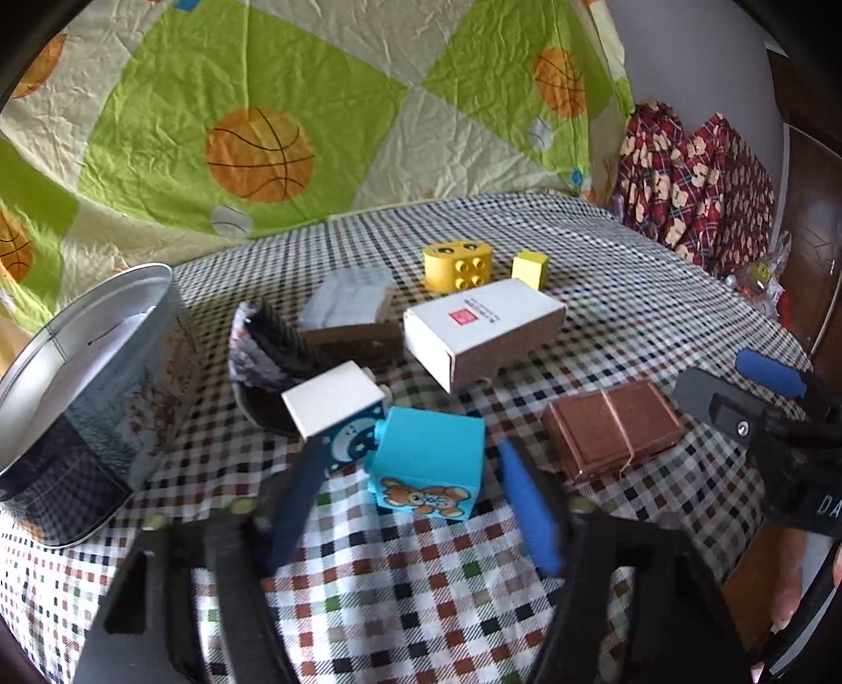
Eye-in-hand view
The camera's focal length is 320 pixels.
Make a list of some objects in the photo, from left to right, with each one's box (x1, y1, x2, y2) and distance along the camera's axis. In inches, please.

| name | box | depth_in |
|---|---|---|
| blue toy block | [282, 361, 388, 472] | 5.1 |
| clear plastic case | [298, 267, 396, 330] | 8.7 |
| blue toy block | [366, 407, 485, 520] | 4.2 |
| white cardboard box | [404, 279, 566, 392] | 5.5 |
| yellow toy block | [423, 240, 493, 294] | 9.8 |
| yellow toy block | [512, 250, 549, 290] | 9.7 |
| brown box | [542, 380, 685, 482] | 5.0 |

